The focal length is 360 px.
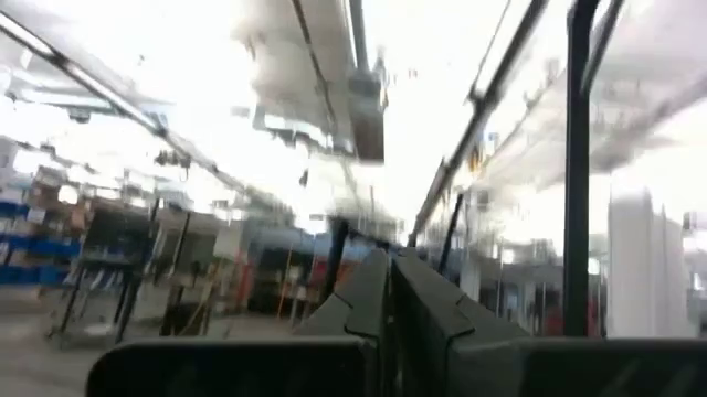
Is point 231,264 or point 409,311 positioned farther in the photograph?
point 231,264

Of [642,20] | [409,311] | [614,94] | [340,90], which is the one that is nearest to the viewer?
[409,311]

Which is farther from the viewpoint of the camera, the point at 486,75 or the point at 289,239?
the point at 289,239

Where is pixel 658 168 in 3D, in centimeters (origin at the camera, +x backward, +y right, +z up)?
(-249.6, 213.5, 23.8)

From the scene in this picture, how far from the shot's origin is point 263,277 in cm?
431.1

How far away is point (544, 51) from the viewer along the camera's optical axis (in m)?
2.186

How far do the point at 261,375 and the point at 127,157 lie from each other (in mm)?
4626

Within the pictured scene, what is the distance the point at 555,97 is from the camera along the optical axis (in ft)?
8.121

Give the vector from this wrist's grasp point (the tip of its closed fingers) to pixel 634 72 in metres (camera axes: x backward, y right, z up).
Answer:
(-1.977, 1.631, 0.785)

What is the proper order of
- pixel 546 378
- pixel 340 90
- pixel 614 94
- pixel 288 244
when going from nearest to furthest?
pixel 546 378
pixel 614 94
pixel 340 90
pixel 288 244

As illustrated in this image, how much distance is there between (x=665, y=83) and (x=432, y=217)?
250.5 centimetres

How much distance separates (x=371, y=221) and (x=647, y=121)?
10.107 feet

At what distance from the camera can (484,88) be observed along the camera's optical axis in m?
2.574

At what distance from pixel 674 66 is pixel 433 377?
9.055 ft

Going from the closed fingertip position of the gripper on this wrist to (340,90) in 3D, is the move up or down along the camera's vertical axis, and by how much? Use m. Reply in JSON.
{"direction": "up", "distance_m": 0.923}

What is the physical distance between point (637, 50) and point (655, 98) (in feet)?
1.348

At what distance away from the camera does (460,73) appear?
8.279 ft

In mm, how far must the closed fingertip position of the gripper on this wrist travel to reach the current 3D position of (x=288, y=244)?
4580

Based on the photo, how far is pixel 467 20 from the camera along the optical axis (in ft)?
7.097

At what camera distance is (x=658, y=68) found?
6.695 feet

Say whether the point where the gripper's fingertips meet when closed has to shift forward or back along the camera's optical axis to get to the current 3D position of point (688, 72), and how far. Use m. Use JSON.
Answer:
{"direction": "forward", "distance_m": 1.906}

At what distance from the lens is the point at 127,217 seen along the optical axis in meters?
3.741

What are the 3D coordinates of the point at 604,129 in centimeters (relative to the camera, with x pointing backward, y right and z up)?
(-246.9, 173.1, 50.5)

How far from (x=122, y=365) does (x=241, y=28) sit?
2.910 meters

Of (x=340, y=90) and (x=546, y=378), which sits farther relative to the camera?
(x=340, y=90)

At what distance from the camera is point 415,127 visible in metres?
3.100

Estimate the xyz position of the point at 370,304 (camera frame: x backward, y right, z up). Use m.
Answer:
(-0.070, 0.003, -0.020)
